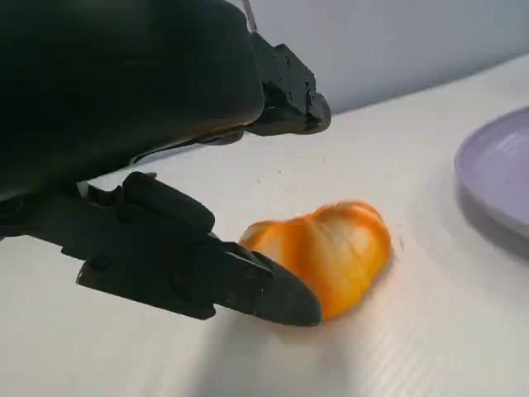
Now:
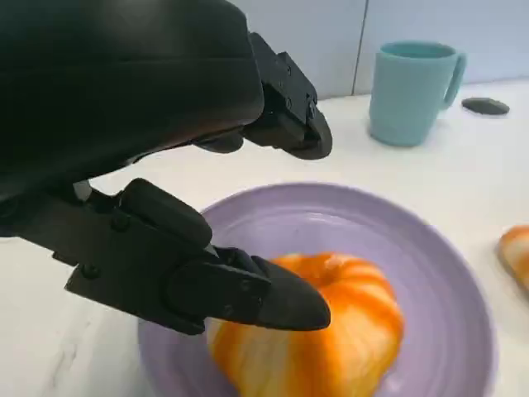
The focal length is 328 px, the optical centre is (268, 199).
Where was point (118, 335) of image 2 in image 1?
[442, 246]
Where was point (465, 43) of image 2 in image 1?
out of view
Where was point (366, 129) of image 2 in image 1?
out of view
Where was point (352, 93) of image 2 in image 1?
out of view
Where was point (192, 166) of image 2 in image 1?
[426, 131]
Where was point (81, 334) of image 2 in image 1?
[403, 248]
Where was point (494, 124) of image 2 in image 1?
out of view
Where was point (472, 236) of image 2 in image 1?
out of view
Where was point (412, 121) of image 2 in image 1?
out of view
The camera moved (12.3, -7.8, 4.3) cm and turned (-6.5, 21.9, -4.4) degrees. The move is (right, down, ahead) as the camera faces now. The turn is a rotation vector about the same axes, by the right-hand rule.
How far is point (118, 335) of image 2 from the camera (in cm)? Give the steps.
Match in image 1: (442, 246)
Lens distortion: small
Corrected for the turn = (442, 246) rotated by (6.5, -21.9, 4.4) degrees = (300, 212)
Parallax in x = 300 - 118 = 182 px
Pixels from centre = 300 - 268 = 32 px
Depth = (focal length * move right - pixels from centre * move ahead) / parallax = (328 * 12.3 - 32 * 4.3) / 182 = (4034.4 - 137.6) / 182 = 3896.8 / 182 = 21.4 cm
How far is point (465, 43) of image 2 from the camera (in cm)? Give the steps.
Match in image 1: out of view, so can't triangulate
Estimated depth ≈ 44.4 cm
